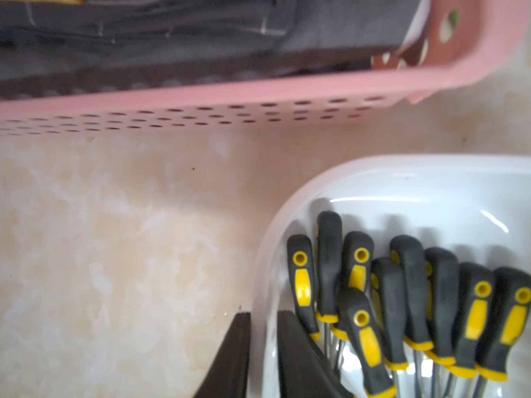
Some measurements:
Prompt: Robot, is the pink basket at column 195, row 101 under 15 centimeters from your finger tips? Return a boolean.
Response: True

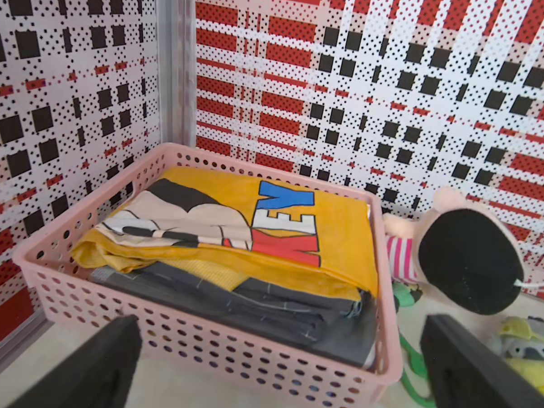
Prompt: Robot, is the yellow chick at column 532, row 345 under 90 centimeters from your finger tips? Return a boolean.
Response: True

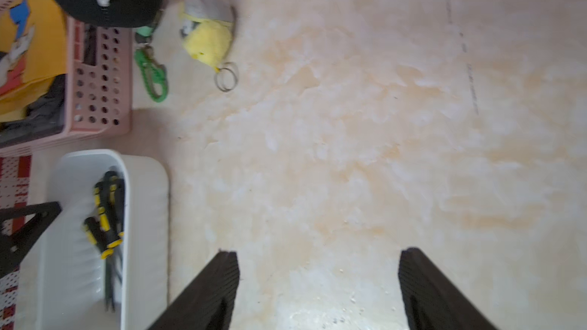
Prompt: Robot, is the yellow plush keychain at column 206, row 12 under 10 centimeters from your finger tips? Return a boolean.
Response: False

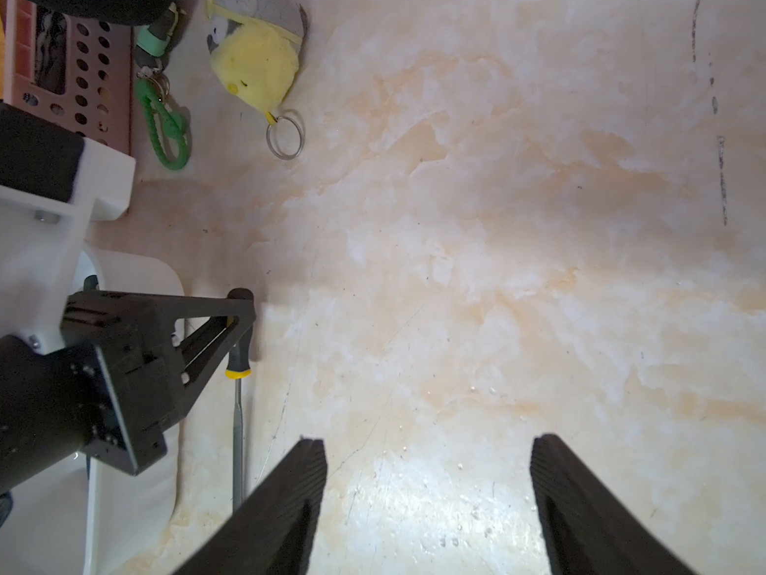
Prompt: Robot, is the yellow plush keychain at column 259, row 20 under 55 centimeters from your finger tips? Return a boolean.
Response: True

